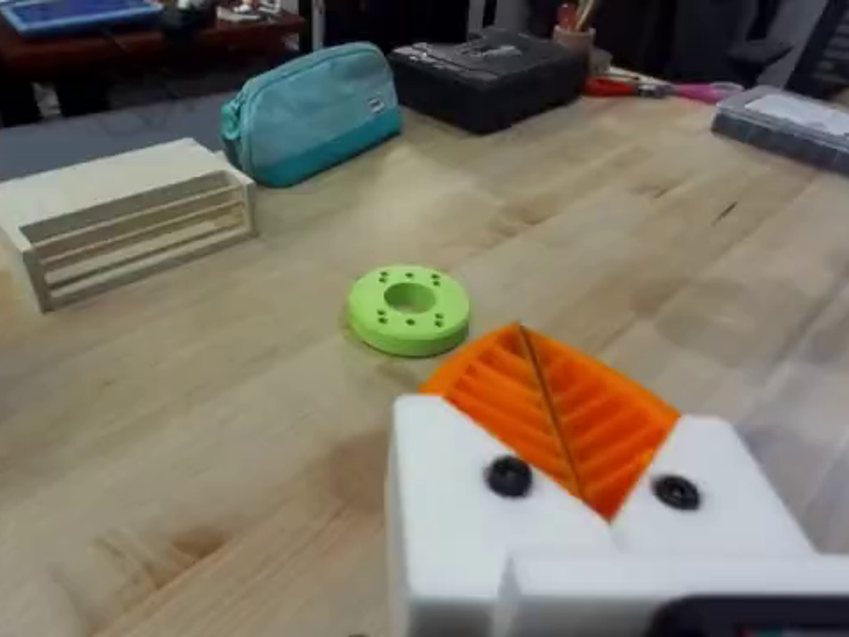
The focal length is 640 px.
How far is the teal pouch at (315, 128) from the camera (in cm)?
60.0
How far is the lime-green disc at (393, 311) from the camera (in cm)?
44.8
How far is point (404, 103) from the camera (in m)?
0.82
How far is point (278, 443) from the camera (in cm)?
37.4
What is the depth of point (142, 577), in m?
0.31
